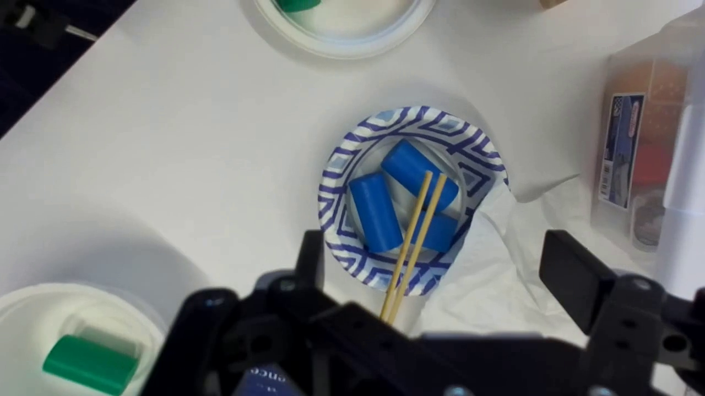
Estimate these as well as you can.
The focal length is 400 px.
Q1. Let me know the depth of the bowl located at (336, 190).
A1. 31.7 centimetres

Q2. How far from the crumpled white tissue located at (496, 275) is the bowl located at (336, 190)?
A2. 15.4 centimetres

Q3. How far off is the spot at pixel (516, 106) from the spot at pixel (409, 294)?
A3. 18.6 centimetres

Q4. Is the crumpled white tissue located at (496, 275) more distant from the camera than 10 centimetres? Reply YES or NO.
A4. YES

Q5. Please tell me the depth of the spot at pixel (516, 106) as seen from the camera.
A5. 34.6 centimetres

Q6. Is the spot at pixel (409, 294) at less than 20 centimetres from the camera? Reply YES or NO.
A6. NO

